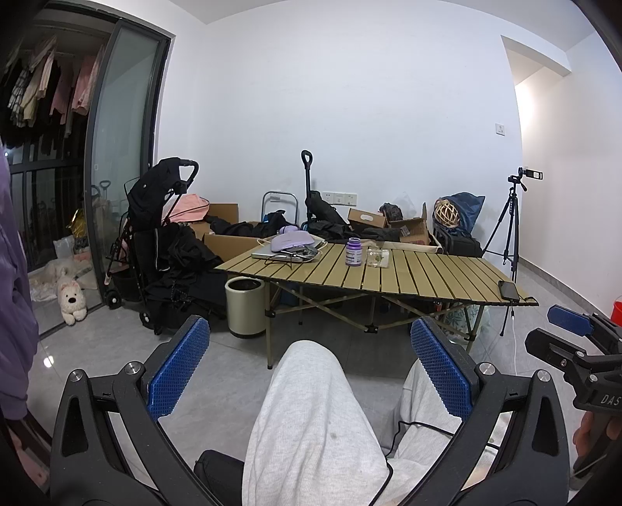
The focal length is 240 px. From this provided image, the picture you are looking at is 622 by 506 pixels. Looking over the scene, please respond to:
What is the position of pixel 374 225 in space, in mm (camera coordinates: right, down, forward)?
(364, -129, 1297)

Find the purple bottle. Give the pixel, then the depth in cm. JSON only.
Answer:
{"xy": [354, 251], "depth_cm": 86.6}

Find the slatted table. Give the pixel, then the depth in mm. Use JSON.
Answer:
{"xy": [428, 273], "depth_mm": 813}

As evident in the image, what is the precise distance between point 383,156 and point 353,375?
1382 millimetres

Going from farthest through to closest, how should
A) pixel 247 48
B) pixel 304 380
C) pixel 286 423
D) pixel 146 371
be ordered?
pixel 247 48, pixel 304 380, pixel 286 423, pixel 146 371

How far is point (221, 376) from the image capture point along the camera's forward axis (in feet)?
2.84

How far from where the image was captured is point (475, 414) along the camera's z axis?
42 millimetres

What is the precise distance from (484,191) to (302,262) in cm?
146.2

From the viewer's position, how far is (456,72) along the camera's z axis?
1217 mm

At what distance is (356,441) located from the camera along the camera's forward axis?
0.707 feet

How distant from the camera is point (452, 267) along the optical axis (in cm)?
87.0

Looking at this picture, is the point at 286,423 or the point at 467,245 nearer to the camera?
the point at 286,423

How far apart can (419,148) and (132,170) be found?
2.18 metres

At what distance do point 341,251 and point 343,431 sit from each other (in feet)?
2.93

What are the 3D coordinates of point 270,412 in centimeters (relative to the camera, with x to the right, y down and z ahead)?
(-5.1, 21.8, 26.1)

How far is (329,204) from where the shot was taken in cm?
156.7

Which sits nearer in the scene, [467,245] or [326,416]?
[326,416]

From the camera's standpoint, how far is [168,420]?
0.59 metres

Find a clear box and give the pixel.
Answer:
[378,258]

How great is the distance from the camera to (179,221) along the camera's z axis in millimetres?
1585
